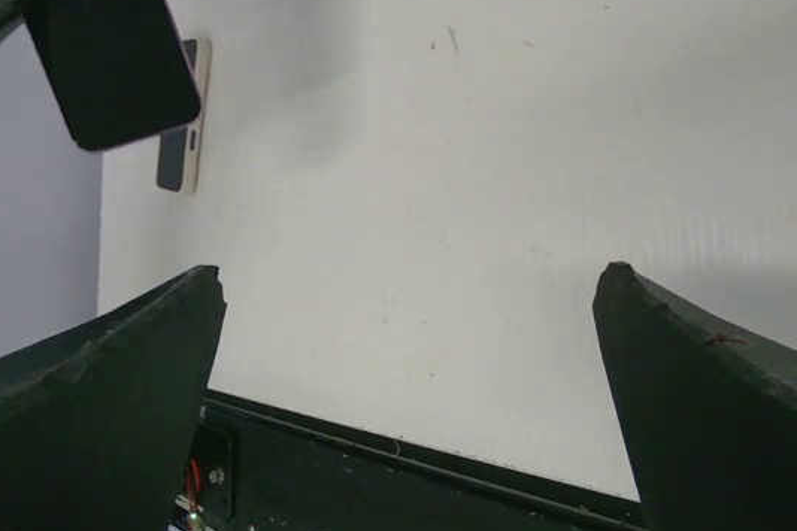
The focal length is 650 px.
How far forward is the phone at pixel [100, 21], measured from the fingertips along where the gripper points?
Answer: around 8.0 inches
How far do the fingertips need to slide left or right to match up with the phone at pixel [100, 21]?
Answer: left 6.4 inches
